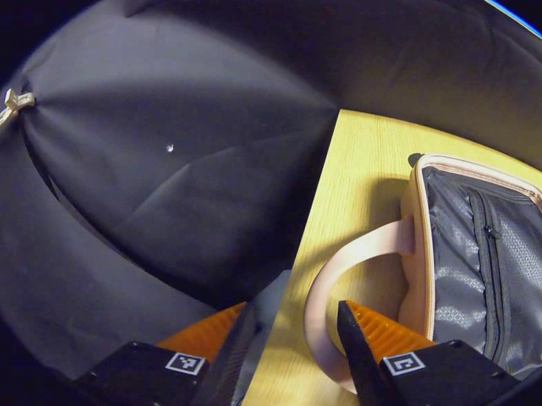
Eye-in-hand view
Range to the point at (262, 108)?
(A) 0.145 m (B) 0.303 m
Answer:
(B)
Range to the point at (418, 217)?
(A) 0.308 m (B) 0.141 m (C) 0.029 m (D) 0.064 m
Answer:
(B)
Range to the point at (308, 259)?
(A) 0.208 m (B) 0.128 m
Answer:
(A)
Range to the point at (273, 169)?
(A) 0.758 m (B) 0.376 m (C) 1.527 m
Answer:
(B)
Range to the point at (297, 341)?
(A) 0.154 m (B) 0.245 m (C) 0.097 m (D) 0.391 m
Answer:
(A)
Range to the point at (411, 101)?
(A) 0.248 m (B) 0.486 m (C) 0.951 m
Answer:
(A)
